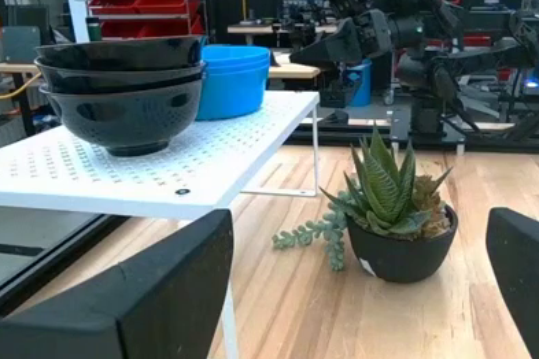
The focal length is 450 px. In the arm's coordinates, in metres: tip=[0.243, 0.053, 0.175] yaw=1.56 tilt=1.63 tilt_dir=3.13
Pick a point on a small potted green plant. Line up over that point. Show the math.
Small potted green plant: pixel (398, 219)
Going straight down, the gripper lands: below the image
Gap right in the image ≈ 0.050 m
Gap up in the image ≈ 0.248 m
Image right, in the arm's axes = (cos(yaw), sin(yaw)) = (cos(1.56), sin(1.56)) = (0.011, 1.000)
Image up, in the arm's axes = (-sin(yaw), cos(yaw)) = (-1.000, 0.011)
Move = gap right × image right + gap up × image up = 0.050 × (0.011, 1.000) + 0.248 × (-1.000, 0.011) = (-0.247, 0.053) m
New position = tip + move = (0.243, 0.053) + (-0.247, 0.053) = (-0.004, 0.106) m
Distance to move = √((-0.247)² + 0.053²) = 0.253 m
Already lined up (within 0.02 m)? 0.253 ≥ 0.02, so no
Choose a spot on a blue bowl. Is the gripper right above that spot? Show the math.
Blue bowl: pixel (233, 89)
Going straight down, the gripper lands: below the image
Gap right in the image ≈ -0.102 m
Gap up in the image ≈ 0.345 m
Image right, in the arm's axes = (cos(yaw), sin(yaw)) = (cos(1.56), sin(1.56)) = (0.011, 1.000)
Image up, in the arm's axes = (-sin(yaw), cos(yaw)) = (-1.000, 0.011)
Move = gap right × image right + gap up × image up = -0.102 × (0.011, 1.000) + 0.345 × (-1.000, 0.011) = (-0.346, -0.098) m
New position = tip + move = (0.243, 0.053) + (-0.346, -0.098) = (-0.103, -0.045) m
Distance to move = √((-0.346)² + (-0.098)²) = 0.360 m
Lined up (within 0.02 m)? 0.360 ≥ 0.02, so no
